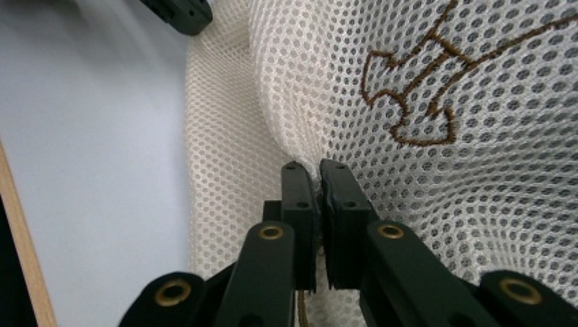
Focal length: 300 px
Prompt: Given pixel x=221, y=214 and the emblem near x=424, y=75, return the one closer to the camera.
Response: The emblem near x=424, y=75.

